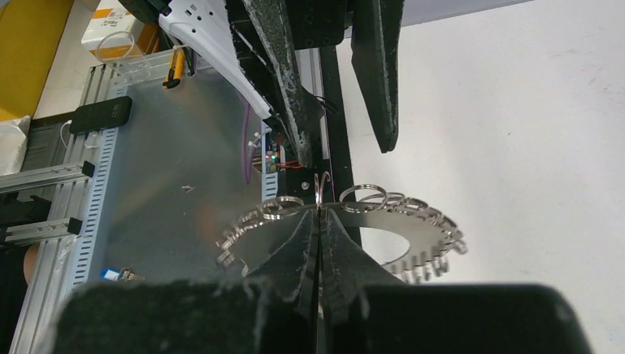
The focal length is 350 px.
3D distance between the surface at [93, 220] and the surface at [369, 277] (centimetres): 76.9
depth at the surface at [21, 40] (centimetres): 211.7
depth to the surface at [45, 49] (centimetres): 226.4
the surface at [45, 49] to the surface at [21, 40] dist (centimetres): 15.1
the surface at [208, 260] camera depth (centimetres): 61.0
